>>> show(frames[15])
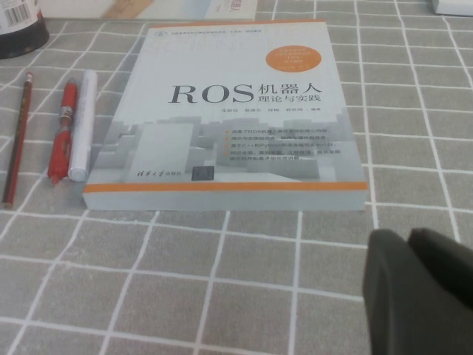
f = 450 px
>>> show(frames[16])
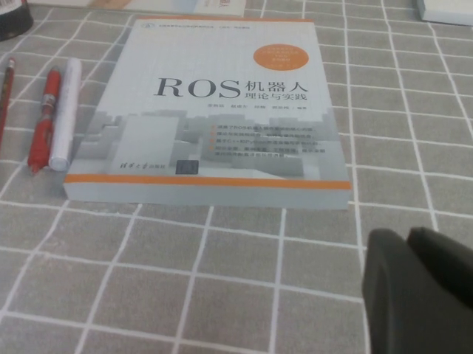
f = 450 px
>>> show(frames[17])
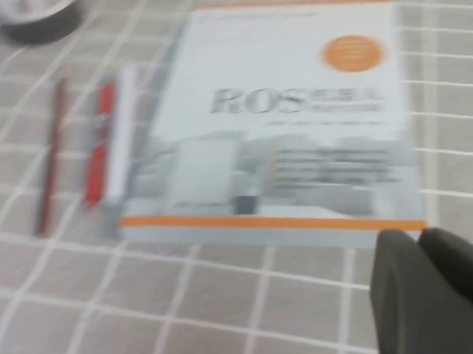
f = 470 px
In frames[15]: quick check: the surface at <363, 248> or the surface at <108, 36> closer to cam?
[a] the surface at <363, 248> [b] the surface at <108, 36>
a
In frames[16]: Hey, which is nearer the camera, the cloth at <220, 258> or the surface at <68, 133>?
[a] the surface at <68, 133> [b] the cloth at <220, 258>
b
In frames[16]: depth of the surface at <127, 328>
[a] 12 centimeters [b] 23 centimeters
b
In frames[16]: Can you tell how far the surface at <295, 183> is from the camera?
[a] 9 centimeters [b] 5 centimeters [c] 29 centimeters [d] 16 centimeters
c
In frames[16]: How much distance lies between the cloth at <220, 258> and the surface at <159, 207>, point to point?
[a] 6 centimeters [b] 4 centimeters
a
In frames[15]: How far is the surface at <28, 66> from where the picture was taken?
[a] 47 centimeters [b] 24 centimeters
a
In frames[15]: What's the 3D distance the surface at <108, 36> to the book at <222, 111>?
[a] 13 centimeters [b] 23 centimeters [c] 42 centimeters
b
